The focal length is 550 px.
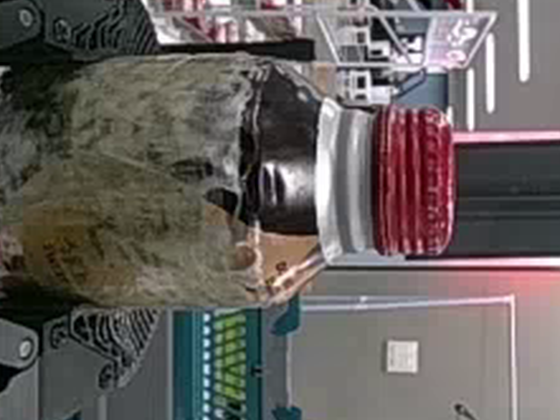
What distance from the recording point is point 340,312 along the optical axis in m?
2.306

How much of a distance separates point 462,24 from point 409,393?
146.8 centimetres

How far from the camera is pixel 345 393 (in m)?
2.293

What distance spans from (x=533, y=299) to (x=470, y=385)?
0.437 meters

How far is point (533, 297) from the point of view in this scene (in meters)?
2.131

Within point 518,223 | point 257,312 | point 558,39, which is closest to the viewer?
point 257,312

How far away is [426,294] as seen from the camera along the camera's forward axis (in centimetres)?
223.5

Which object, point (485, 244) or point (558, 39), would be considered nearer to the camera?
point (485, 244)

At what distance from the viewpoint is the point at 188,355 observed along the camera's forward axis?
1.948 feet

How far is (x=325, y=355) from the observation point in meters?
2.317

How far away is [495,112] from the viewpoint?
636.6 centimetres

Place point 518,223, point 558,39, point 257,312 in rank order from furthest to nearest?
1. point 558,39
2. point 518,223
3. point 257,312

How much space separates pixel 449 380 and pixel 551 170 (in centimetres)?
111.5

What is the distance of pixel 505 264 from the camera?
7.168 feet

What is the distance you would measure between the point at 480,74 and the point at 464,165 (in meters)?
5.378

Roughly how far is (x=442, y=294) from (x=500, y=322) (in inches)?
10.29

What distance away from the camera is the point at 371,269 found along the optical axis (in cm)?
228.6

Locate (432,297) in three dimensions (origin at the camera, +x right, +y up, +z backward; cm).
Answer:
(63.1, -36.2, -222.9)

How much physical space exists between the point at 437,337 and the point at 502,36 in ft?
15.655

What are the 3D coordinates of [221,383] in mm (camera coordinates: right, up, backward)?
(-60, -185, -611)

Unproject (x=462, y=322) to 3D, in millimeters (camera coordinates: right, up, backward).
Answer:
(750, -465, -2199)

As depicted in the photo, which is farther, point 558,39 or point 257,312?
point 558,39
